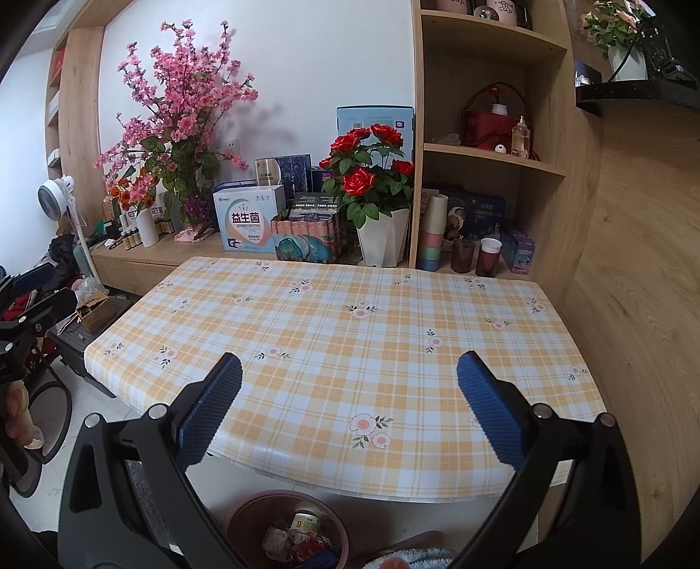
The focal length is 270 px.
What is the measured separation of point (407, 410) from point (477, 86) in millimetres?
1006

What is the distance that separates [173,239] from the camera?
1.162 m

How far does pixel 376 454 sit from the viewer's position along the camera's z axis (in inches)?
12.57

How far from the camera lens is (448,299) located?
636 mm

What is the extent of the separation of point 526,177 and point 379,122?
1.831 ft

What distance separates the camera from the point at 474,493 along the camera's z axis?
0.840 ft

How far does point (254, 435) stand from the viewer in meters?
0.341

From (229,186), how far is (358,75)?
726 mm

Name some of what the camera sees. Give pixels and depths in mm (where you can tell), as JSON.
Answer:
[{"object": "fan", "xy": [57, 192]}, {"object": "yellow plaid flowered cloth", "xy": [350, 342], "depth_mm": 522}, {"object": "white pot", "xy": [380, 244], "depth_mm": 772}, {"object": "brown trash bin", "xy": [249, 525]}]

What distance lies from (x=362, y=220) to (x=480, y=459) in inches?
22.48

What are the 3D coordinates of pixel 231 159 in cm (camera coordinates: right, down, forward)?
(-52.2, -52.9, 101.2)

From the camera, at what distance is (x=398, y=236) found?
0.768 metres

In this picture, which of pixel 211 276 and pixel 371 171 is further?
pixel 211 276

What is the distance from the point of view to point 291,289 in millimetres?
691

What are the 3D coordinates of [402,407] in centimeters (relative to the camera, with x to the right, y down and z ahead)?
(8.2, 20.1, 38.9)

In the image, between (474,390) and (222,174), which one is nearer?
(474,390)

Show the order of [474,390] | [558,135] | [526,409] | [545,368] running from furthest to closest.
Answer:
[558,135]
[545,368]
[474,390]
[526,409]

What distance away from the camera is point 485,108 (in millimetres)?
702
